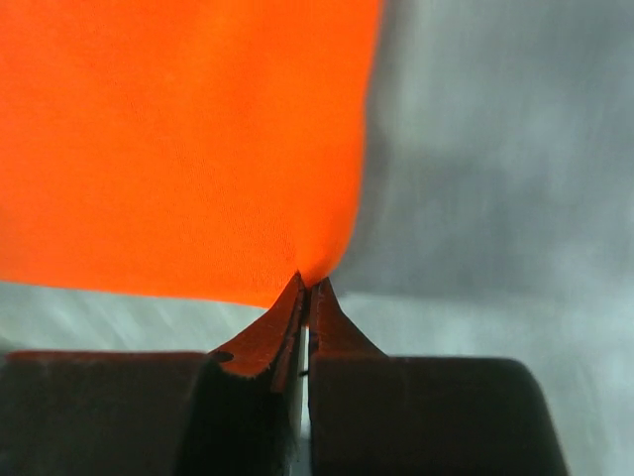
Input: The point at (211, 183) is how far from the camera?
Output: It's about 5.1 in away.
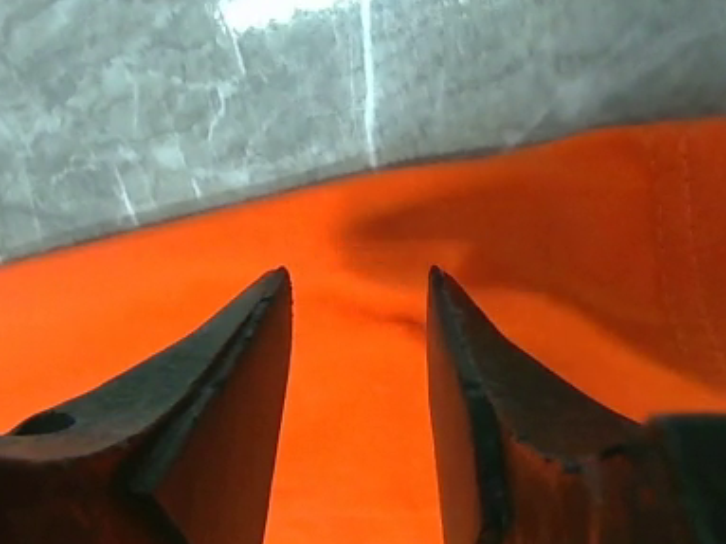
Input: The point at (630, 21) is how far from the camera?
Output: It's about 4.8 in away.
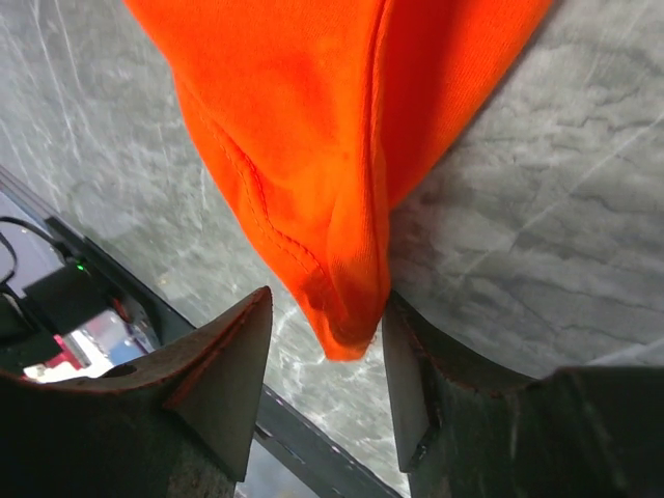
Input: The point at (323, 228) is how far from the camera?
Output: It's about 5.4 in away.
